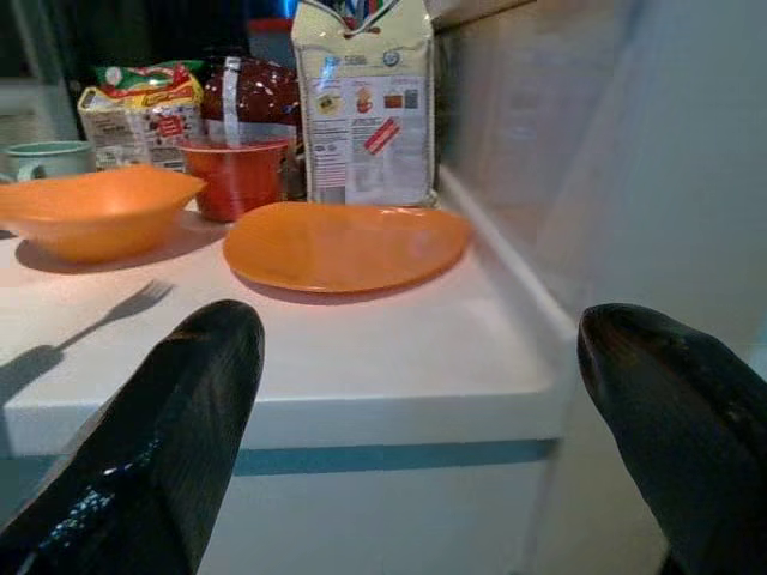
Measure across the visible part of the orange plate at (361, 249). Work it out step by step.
Actual size ≈ 20.7 cm
Edges: (224, 243), (460, 255)
Size in the image = √((460 − 224)² + (255 − 243)²) = 236 px
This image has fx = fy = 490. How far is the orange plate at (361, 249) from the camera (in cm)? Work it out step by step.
Distance = focal length × actual size / size in the image = 490 × 20.7 / 236 = 43.0 cm
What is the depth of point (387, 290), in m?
0.372
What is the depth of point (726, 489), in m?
0.062
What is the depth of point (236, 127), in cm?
58.7
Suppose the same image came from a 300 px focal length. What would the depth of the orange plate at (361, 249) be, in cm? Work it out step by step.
Distance = focal length × actual size / size in the image = 300 × 20.7 / 236 = 26.3 cm
